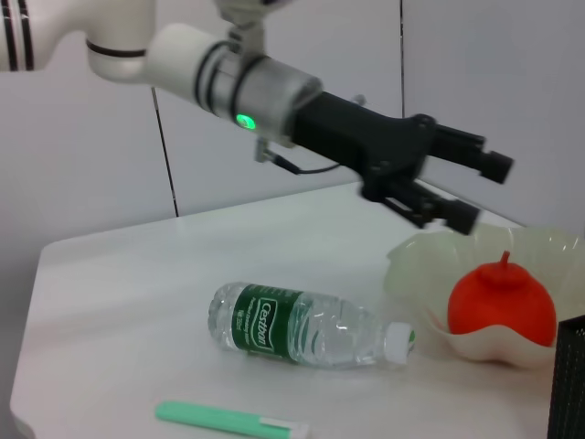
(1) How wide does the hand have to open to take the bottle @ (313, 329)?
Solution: 61 mm
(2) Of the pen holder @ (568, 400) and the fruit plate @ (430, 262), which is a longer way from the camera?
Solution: the fruit plate
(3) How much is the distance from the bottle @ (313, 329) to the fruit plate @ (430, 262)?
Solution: 169 mm
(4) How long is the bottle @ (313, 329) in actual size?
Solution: 179 mm
